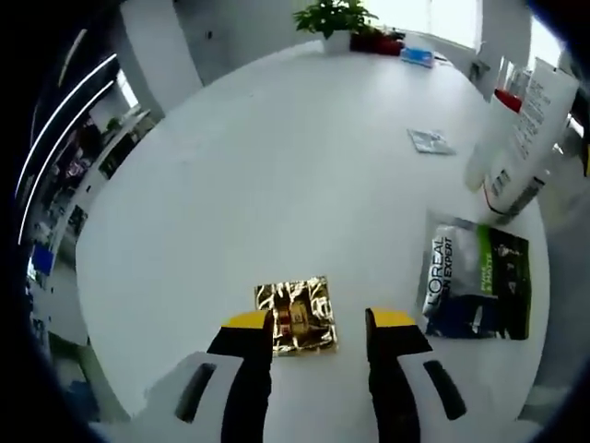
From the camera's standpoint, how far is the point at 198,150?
29.8 cm

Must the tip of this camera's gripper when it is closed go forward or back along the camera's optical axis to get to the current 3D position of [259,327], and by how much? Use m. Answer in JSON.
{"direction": "back", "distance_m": 0.038}

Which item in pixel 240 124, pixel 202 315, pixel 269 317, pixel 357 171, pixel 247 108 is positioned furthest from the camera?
pixel 247 108

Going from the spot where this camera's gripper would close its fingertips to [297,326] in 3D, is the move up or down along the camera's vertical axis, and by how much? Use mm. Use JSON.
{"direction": "down", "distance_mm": 24}

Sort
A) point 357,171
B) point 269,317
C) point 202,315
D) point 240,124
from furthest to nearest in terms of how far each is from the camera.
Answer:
1. point 240,124
2. point 357,171
3. point 202,315
4. point 269,317

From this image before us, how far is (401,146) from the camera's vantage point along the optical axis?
0.22 m

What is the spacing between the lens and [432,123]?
0.25m

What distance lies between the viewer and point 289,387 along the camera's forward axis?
0.371 ft

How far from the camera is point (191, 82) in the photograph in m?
1.62

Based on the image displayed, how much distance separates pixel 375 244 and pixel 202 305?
0.567 ft

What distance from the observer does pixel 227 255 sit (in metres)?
0.18

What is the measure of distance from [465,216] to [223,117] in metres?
0.48

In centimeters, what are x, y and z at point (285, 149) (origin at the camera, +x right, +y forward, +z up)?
(-3.8, 24.8, 10.5)

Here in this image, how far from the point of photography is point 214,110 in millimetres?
405

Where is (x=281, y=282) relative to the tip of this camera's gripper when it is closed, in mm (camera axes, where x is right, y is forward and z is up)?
(-24, 34, 4)

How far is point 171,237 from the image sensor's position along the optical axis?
204 millimetres

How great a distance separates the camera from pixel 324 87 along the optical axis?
0.36m

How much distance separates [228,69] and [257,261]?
3.18 metres

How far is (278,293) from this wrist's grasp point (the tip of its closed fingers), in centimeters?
3.5

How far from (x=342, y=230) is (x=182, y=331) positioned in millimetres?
190

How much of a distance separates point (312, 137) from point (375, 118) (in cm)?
11.1

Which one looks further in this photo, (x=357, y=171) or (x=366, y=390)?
(x=357, y=171)

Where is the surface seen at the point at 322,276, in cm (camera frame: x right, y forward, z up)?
(0.7, 15.7, -4.0)

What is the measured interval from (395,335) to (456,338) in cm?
9.8

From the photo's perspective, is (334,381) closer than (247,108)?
Yes

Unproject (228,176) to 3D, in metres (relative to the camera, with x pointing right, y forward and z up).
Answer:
(-0.115, 0.240, 0.068)

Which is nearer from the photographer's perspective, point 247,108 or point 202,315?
point 202,315
